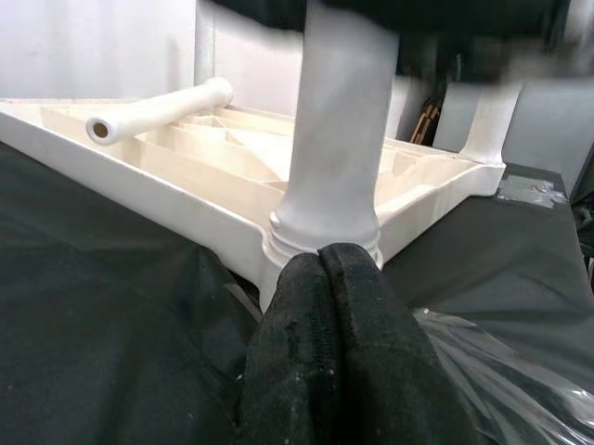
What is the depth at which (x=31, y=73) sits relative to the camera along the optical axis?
0.613 meters

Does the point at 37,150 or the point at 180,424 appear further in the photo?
the point at 37,150

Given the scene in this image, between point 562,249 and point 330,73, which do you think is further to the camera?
point 562,249

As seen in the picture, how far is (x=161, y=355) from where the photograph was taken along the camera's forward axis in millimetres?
145

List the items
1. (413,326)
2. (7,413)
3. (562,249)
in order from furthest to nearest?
(562,249)
(7,413)
(413,326)

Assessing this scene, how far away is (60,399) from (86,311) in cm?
4.6

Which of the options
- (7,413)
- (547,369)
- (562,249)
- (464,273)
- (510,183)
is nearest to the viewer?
(7,413)

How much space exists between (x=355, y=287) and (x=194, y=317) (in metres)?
0.115

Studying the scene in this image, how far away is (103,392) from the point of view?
125 millimetres

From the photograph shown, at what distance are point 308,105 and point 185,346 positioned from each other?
4.24 inches

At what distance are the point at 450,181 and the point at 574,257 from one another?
0.110 metres

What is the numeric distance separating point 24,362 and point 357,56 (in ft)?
0.524

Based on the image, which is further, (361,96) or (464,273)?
(464,273)

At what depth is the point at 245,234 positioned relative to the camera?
193mm

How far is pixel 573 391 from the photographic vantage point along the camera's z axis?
15.5cm

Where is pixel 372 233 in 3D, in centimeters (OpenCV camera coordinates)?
(3.1, 0.5, 16.0)

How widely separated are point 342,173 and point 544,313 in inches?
6.07

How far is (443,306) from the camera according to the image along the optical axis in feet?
0.673

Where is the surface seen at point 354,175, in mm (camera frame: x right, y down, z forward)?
(21, -18, 146)

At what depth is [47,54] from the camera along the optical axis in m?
0.626

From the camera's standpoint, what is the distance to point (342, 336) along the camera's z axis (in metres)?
0.064

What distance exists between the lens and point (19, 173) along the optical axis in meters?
0.305

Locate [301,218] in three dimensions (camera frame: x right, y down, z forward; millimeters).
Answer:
(1, -1, 156)
